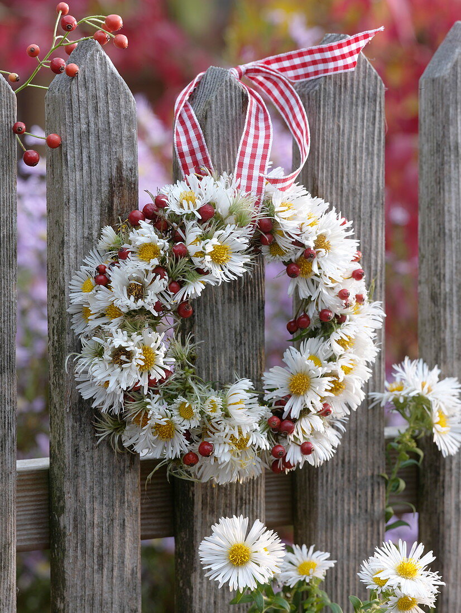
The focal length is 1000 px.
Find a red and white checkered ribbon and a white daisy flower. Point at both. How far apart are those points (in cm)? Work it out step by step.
Red and white checkered ribbon: at (259, 114), depth: about 67.9 cm
White daisy flower: at (240, 553), depth: about 61.1 cm
Gap across the image: about 28.3 cm
Depth gap = 67.9 - 61.1 = 6.8 cm
Straight-line distance = sqrt(gap across the image^2 + depth gap^2) = sqrt(28.3^2 + 6.8^2) = 29.1 cm
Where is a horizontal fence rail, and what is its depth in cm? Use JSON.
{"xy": [158, 501], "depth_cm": 69.2}
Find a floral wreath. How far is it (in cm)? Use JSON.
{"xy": [216, 253], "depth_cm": 62.5}
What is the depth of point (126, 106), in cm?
65.2
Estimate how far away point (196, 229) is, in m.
0.622
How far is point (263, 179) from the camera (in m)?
0.655
